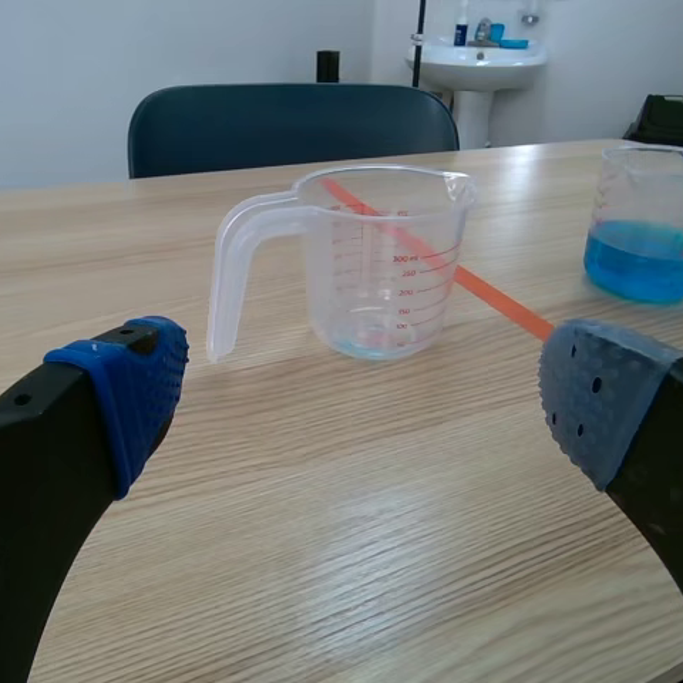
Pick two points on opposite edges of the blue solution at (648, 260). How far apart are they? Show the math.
Actual span: about 5.1 cm
Opposite edges: (639, 299), (658, 223)
Span in the image = sqrt((658 - 639)^2 + (299 - 223)^2) = 78 px
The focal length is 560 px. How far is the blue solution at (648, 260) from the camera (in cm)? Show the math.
Depth = focal length * actual span / span in the image = 560 * 5.1 / 78 = 36.6 cm
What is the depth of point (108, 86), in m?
1.757
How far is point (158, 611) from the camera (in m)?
0.184
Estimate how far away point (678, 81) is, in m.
2.287
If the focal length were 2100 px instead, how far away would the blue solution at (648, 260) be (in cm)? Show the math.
Depth = focal length * actual span / span in the image = 2100 * 5.1 / 78 = 137.3 cm
